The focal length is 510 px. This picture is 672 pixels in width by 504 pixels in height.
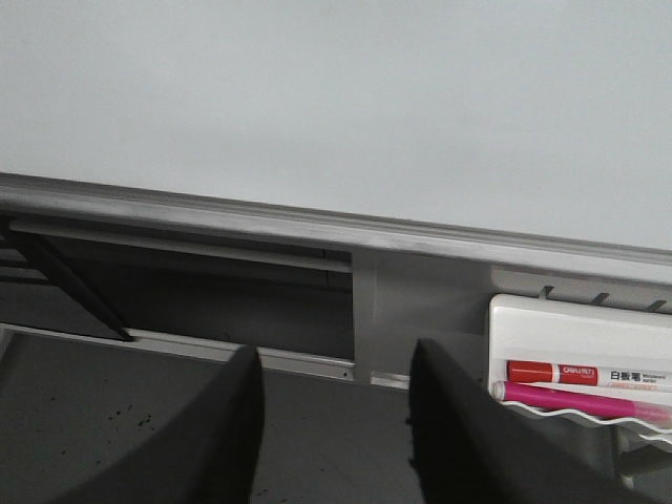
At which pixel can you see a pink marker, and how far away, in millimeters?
(588,400), 378 millimeters

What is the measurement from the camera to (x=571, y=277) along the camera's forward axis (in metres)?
0.286

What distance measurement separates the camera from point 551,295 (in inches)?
15.79

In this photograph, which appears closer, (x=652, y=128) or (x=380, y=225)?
(x=652, y=128)

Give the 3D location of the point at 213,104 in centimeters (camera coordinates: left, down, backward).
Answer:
(6.6, -7.1, -27.0)

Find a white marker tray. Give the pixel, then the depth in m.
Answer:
(578, 357), 0.396 m

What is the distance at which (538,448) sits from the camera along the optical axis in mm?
73

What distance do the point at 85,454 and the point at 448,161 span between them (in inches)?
40.72

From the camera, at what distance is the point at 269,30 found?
0.814 ft

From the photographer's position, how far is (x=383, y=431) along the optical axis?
1.014 m

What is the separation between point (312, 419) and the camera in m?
1.031

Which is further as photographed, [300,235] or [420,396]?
[300,235]

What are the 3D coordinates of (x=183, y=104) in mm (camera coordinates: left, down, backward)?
(83, -72, -273)

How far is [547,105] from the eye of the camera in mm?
242

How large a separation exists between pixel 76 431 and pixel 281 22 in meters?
1.049

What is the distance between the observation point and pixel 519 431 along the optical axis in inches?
3.08

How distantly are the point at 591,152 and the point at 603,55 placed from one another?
0.147 feet

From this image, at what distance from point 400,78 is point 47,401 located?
3.633 feet

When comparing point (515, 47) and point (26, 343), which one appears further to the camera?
point (26, 343)
